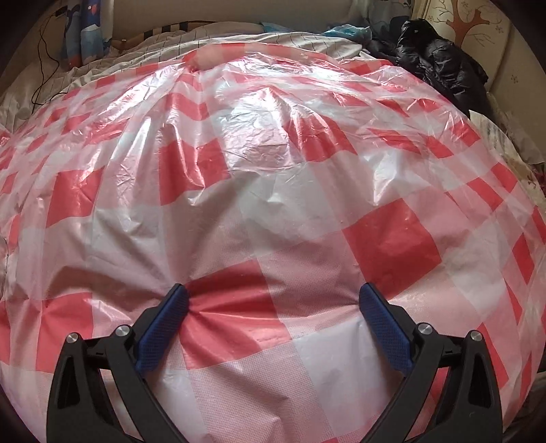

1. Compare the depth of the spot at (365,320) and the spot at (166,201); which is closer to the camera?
The spot at (365,320)
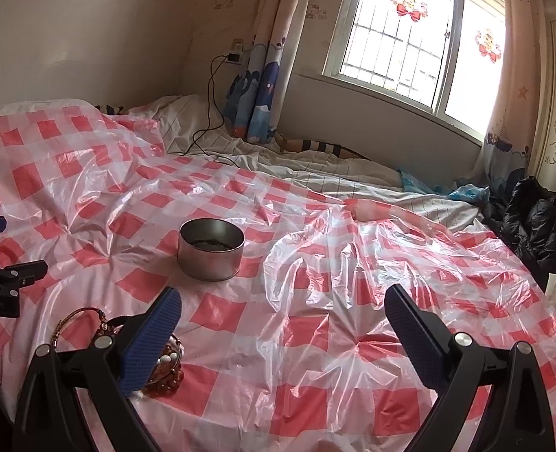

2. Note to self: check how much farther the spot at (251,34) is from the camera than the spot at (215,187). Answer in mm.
Approximately 382 millimeters
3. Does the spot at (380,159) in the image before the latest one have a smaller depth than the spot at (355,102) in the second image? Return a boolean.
True
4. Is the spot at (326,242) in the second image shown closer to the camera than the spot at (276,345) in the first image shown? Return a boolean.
False
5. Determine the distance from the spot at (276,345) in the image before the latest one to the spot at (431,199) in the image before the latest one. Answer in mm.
Approximately 157 millimeters
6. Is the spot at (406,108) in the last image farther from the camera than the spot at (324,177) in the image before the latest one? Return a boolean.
True
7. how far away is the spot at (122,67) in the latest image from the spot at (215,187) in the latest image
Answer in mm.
Approximately 723 millimeters
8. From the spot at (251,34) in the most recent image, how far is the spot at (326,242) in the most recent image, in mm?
Approximately 1181 millimeters
